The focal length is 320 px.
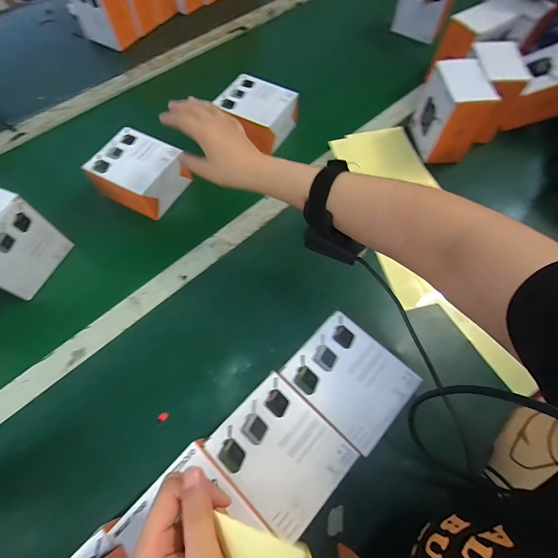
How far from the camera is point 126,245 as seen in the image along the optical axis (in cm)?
56.4

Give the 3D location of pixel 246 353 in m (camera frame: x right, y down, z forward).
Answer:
(-0.042, 0.097, 0.409)

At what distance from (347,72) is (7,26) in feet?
2.622

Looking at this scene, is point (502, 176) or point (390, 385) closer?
point (390, 385)

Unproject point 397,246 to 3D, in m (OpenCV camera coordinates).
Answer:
(0.109, -0.029, 0.290)

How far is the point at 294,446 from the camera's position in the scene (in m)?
0.298

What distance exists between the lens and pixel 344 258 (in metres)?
0.359

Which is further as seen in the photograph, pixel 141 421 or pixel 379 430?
pixel 141 421

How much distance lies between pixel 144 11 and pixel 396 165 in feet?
2.081

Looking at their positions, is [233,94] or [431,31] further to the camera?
[431,31]

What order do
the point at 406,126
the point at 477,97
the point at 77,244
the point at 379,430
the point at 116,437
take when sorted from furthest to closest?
the point at 406,126
the point at 77,244
the point at 477,97
the point at 116,437
the point at 379,430

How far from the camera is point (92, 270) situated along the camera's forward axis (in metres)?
0.537

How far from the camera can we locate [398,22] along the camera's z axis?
0.690 metres

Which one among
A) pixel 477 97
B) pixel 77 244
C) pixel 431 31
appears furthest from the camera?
pixel 431 31

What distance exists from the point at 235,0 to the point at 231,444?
1006 mm

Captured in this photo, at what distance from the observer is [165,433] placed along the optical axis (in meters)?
0.364

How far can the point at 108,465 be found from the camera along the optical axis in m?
0.350

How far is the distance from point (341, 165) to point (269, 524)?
336 mm

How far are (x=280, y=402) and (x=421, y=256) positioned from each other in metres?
0.192

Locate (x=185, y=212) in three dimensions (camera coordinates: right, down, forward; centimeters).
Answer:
(-17.5, -12.4, 59.0)

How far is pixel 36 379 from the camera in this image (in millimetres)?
386

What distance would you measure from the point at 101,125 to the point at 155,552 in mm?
795

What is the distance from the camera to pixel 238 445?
0.300 meters
